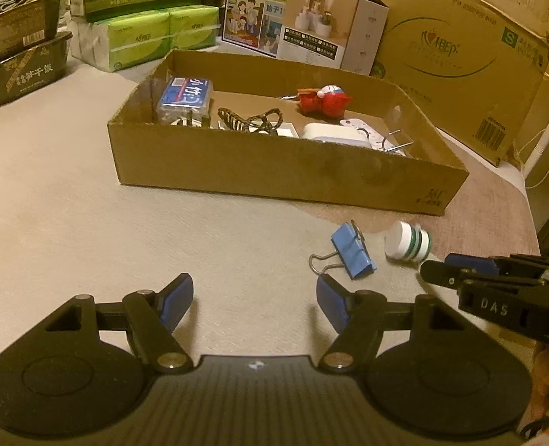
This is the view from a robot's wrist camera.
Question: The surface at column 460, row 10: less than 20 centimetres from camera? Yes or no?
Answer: No.

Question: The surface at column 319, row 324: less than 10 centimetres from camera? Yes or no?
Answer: No.

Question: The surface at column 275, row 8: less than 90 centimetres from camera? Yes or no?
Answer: Yes.

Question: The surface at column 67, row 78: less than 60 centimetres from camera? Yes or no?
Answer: Yes.

